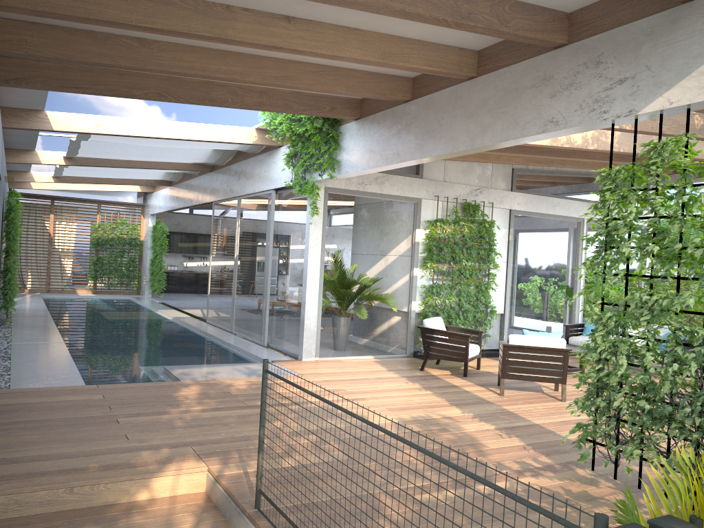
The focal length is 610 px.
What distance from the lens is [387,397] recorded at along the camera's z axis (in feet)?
22.9

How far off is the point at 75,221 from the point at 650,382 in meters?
19.9

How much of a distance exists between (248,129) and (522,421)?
6.36m

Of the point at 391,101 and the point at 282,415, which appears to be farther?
the point at 391,101

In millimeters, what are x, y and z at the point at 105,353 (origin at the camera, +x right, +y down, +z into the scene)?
(-3798, 1372, 9396)

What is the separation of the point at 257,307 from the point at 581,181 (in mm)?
6795

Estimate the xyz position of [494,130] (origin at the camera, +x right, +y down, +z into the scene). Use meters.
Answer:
(1.33, -1.24, 5.69)

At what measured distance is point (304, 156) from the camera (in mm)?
9175

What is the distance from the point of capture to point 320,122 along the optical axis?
817 cm

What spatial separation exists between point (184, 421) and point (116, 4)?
3.49 m

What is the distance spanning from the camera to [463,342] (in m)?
8.62

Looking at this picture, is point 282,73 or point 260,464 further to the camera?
point 282,73

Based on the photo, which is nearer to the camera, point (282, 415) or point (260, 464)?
point (260, 464)

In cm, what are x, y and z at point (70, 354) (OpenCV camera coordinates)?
(-421, 135, 911)

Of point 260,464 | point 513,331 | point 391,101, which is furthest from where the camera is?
point 513,331

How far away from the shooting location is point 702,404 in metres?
3.86

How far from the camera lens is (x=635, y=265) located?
1294cm

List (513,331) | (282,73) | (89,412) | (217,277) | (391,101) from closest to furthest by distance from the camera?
(89,412)
(282,73)
(391,101)
(513,331)
(217,277)

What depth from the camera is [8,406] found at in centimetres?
569

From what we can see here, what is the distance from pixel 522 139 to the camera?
5448 millimetres

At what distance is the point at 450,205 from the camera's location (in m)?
10.5

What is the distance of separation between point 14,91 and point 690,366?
7761 mm

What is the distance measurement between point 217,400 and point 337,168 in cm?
364
